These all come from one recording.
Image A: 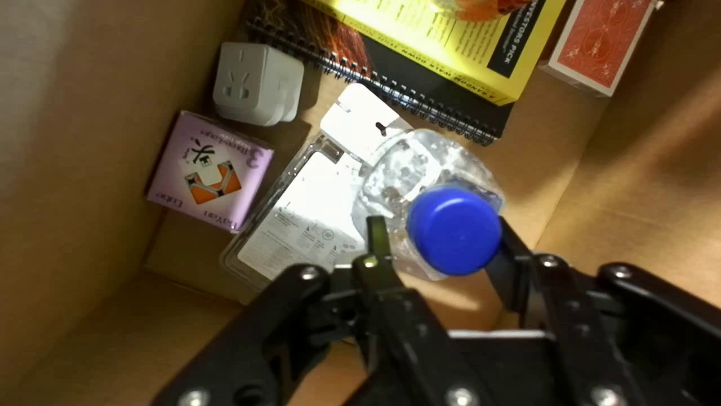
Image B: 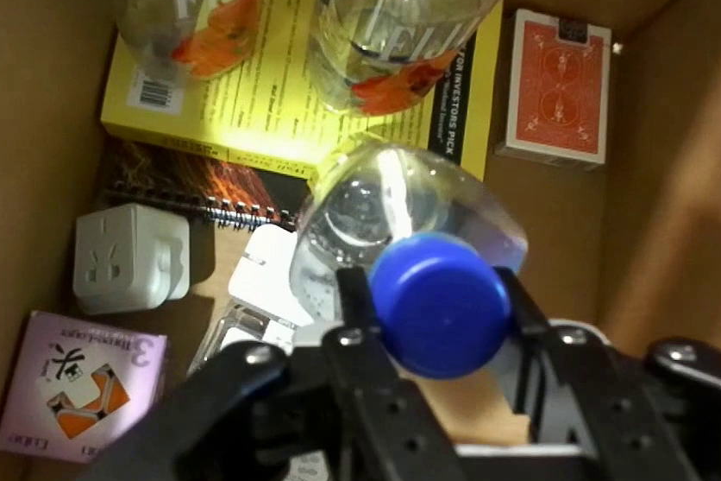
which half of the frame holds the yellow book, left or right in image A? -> right
